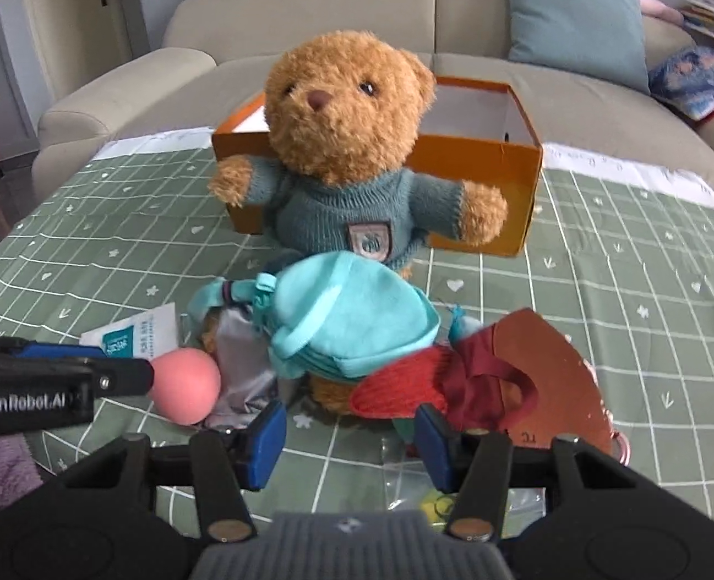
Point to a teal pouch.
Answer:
(353, 323)

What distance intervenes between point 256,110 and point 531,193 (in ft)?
1.000

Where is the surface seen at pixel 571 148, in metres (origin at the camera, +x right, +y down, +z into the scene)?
(0.341, -0.230, 0.571)

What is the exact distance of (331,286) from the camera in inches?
9.74

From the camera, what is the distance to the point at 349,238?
281 mm

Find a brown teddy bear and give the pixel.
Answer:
[347, 164]

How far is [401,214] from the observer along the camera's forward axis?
0.918 feet

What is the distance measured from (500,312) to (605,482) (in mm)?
271

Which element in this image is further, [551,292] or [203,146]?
[203,146]

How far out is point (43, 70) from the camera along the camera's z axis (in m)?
1.647

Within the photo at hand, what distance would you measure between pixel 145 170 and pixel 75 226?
0.152 m

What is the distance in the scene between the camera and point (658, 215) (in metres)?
0.439

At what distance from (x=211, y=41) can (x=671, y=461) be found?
1.579m

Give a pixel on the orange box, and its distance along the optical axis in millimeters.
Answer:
(497, 165), 315 millimeters

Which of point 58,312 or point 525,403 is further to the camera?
point 58,312

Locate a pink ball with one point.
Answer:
(187, 384)

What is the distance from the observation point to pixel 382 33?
1.102 meters

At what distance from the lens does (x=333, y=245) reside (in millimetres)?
285

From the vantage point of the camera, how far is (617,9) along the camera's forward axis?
0.812 meters

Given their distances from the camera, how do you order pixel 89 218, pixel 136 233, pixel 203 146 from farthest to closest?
pixel 203 146 > pixel 89 218 > pixel 136 233

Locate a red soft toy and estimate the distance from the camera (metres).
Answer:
(402, 389), 0.199 metres

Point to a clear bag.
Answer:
(435,499)

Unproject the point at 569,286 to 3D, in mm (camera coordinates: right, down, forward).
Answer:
(197, -6, 348)
